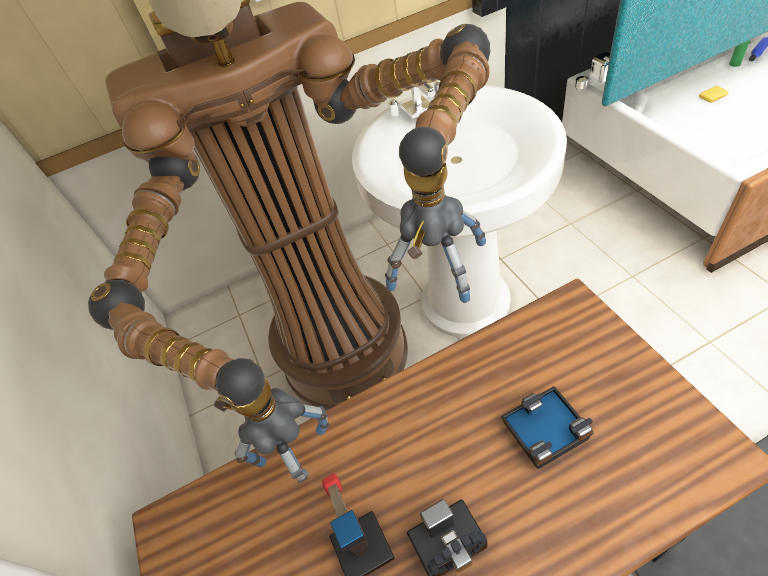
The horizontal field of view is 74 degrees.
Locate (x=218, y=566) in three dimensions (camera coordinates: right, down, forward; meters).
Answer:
(-0.371, 0.625, 1.143)

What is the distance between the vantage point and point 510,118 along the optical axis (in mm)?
1927

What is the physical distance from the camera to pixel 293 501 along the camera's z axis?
1.21 metres

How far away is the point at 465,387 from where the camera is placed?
1.32m

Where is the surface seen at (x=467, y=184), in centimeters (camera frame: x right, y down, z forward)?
(29.2, -36.1, 178.0)

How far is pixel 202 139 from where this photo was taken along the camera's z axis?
4.826 feet

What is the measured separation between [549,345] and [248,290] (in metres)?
1.91

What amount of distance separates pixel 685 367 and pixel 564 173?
53.30 inches

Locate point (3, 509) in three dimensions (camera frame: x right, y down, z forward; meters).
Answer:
(-0.726, 0.423, 0.973)

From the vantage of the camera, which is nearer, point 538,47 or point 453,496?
point 453,496

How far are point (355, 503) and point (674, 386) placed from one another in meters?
0.81

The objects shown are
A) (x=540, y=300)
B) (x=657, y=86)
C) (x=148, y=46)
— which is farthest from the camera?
(x=657, y=86)

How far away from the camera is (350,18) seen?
7.261ft

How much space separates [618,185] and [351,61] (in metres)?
2.09

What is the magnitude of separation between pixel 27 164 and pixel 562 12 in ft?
8.56

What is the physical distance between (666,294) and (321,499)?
194.8 cm

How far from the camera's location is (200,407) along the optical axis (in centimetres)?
240.9

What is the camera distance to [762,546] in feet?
5.54

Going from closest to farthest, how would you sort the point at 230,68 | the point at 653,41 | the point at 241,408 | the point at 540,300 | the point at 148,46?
the point at 241,408
the point at 230,68
the point at 540,300
the point at 148,46
the point at 653,41

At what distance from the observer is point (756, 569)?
165.2 centimetres

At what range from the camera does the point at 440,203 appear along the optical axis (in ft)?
3.07

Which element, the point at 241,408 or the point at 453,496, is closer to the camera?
the point at 241,408

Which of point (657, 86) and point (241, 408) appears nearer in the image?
point (241, 408)
